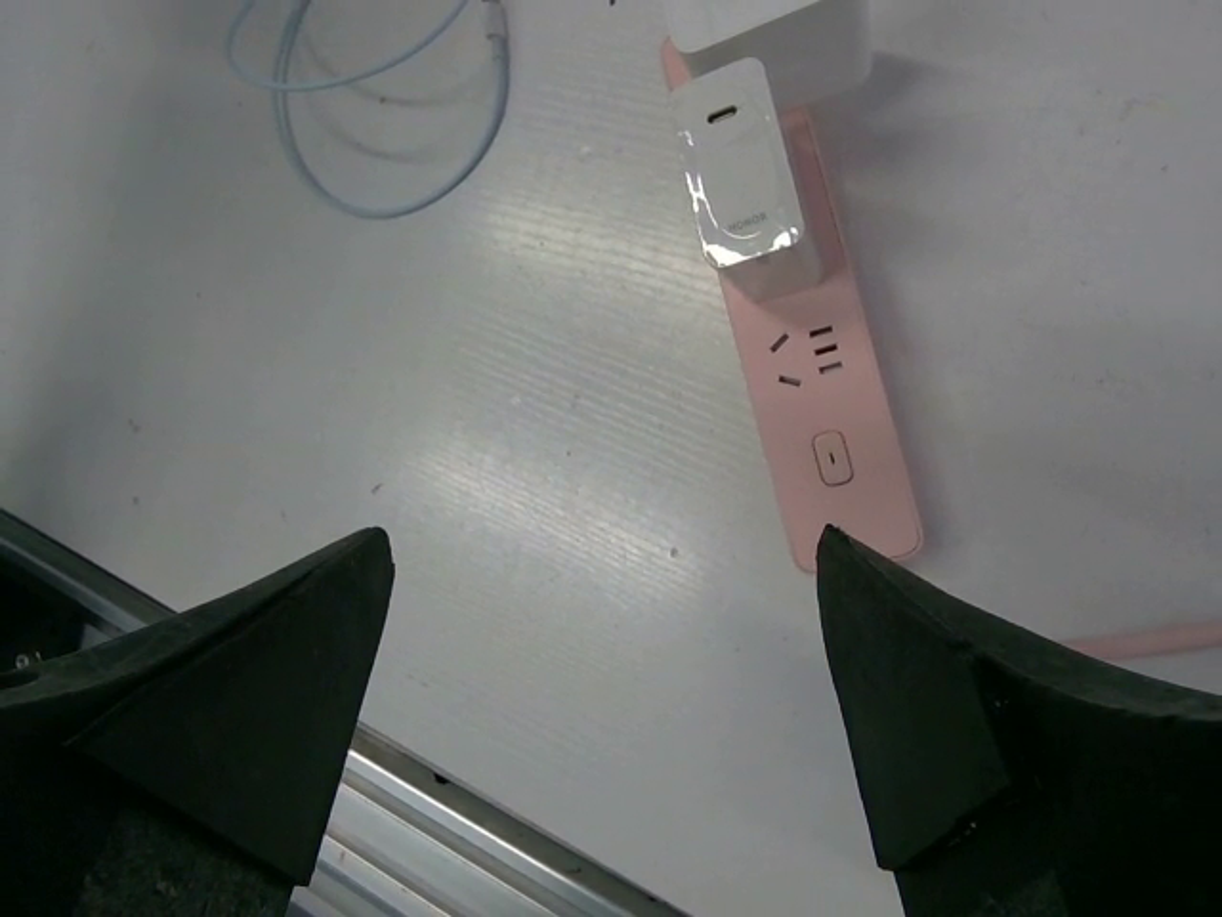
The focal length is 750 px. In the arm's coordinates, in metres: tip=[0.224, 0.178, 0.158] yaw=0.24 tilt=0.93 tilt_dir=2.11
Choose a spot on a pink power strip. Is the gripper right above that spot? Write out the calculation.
Pink power strip: at (808, 358)
Going straight down, the gripper lands at: (761, 500)
Error right in the image ≈ 0.023 m
Error up in the image ≈ 0.051 m
Image right, in the arm's axes = (cos(yaw), sin(yaw)) = (cos(0.24), sin(0.24)) = (0.971, 0.238)
Image up, in the arm's axes = (-sin(yaw), cos(yaw)) = (-0.238, 0.971)
Move = error right × image right + error up × image up = 0.023 × (0.971, 0.238) + 0.051 × (-0.238, 0.971) = (0.010, 0.055) m
Goal = tip + move = (0.224, 0.178) + (0.010, 0.055) = (0.234, 0.233) m
Distance to move = √(0.010² + 0.055²) = 0.056 m
Lined up (within 0.02 m)? 0.056 ≥ 0.02, so no
